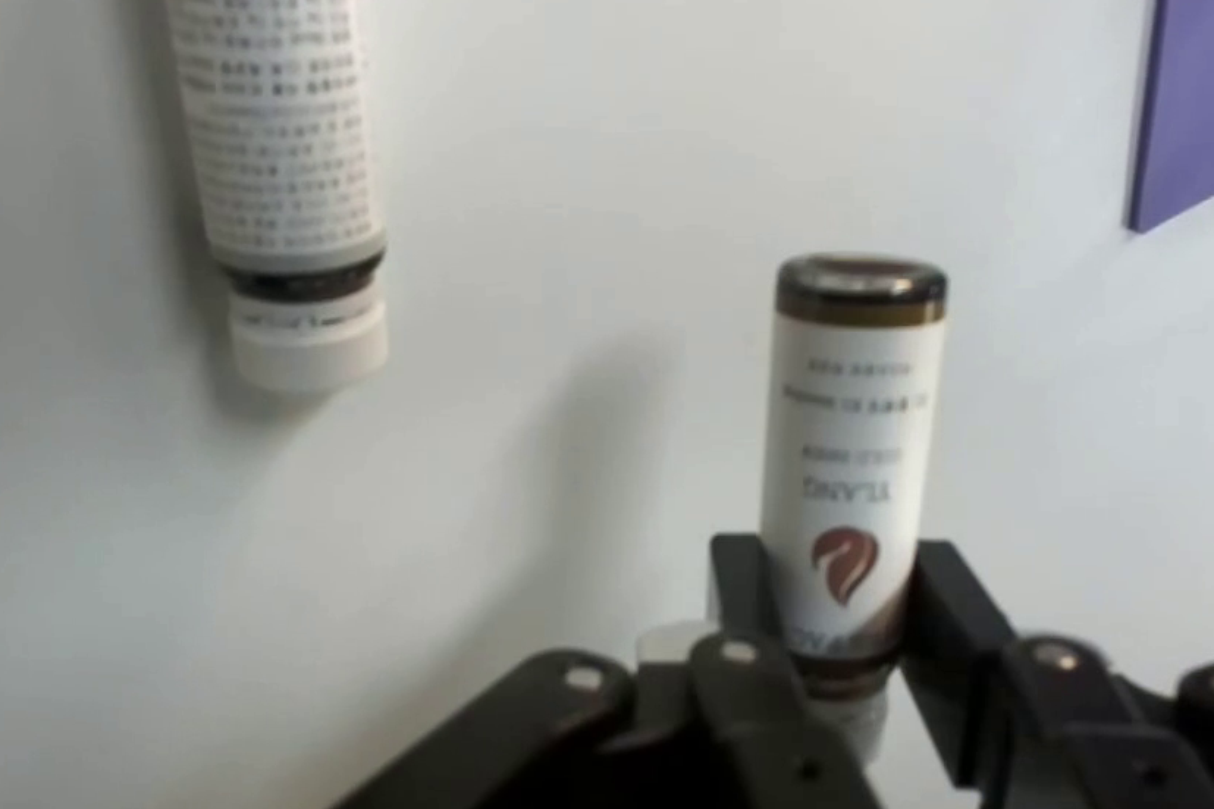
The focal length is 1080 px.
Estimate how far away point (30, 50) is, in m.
0.135
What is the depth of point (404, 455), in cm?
19.2
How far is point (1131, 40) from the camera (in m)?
0.233
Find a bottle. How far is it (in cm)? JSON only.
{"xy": [263, 9], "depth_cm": 12.5}
